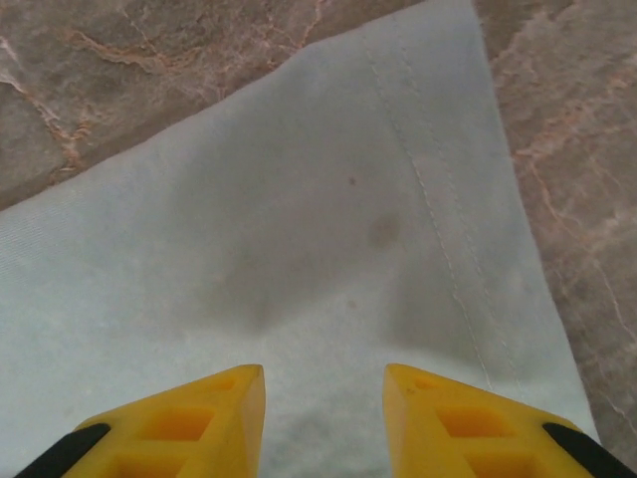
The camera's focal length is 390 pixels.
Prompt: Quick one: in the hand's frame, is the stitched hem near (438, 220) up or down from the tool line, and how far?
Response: 3.2 centimetres up

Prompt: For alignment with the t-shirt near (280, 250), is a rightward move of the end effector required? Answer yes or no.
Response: No

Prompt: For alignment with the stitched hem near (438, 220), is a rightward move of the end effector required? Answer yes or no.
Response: Yes

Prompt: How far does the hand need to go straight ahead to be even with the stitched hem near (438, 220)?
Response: 2.4 centimetres

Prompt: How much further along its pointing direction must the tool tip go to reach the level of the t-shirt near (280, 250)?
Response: 2.3 centimetres

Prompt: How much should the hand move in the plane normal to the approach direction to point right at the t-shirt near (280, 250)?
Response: 1.2 centimetres left, 2.3 centimetres up

